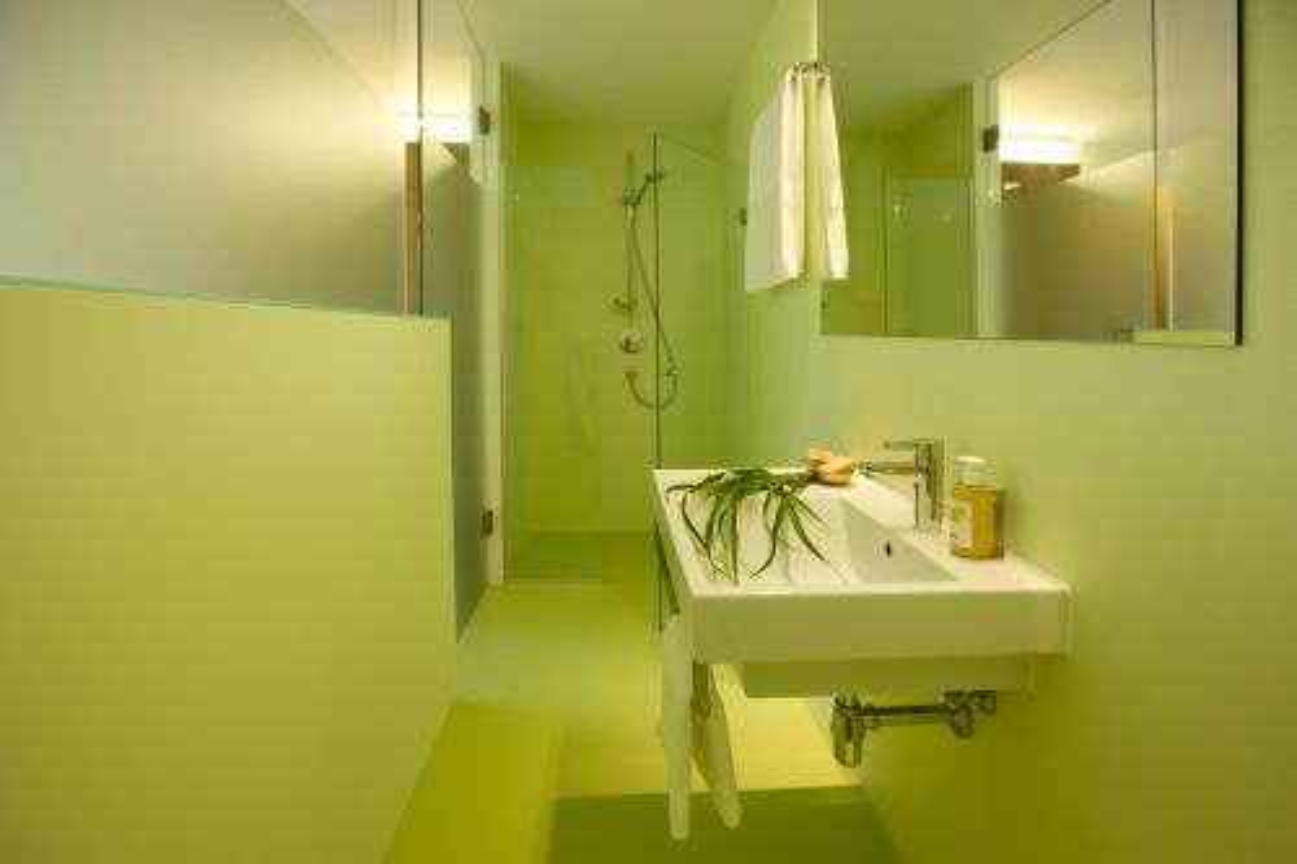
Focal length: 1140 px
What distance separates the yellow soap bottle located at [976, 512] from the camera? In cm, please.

158.7 centimeters

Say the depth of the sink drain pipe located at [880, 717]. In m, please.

1.717 meters

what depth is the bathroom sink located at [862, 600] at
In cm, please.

145.7 centimeters

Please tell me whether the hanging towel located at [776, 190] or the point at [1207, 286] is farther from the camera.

the hanging towel located at [776, 190]

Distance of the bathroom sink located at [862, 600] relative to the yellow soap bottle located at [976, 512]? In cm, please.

24.7 centimeters

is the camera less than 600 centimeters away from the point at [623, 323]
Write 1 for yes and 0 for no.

1

